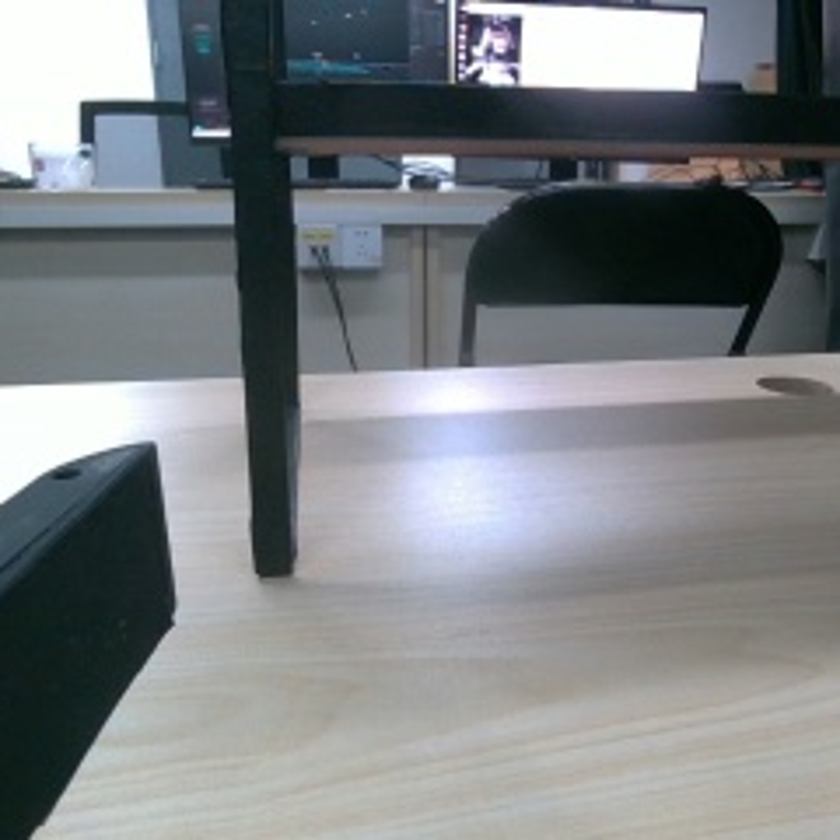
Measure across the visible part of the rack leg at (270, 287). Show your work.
Physical size: about 1.7 cm
Opposite edges: (239, 289), (295, 286)
Apparent size = sqrt((295 - 239)^2 + (289 - 286)^2) = 56 px
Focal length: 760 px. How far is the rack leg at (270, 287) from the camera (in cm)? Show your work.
Depth = focal length * physical size / apparent size = 760 * 1.7 / 56 = 23.1 cm
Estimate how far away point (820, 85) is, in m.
1.80
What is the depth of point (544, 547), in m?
0.28
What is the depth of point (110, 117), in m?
2.08
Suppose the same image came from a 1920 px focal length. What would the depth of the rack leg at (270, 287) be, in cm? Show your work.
Depth = focal length * physical size / apparent size = 1920 * 1.7 / 56 = 58.3 cm
